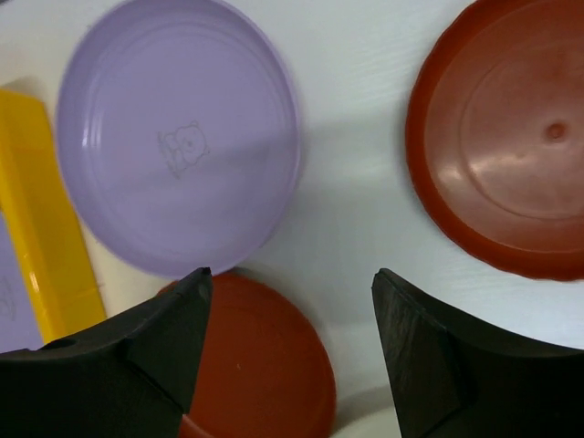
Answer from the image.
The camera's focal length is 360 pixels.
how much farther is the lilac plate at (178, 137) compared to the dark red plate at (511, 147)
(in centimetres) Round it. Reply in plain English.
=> Approximately 6 cm.
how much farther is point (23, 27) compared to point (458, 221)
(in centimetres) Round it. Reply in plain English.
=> Approximately 7 cm.
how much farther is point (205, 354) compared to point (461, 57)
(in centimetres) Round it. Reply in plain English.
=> Approximately 8 cm.
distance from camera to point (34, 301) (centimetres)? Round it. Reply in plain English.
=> Somewhere near 26 cm.
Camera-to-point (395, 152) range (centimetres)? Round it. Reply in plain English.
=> It's about 24 cm away.
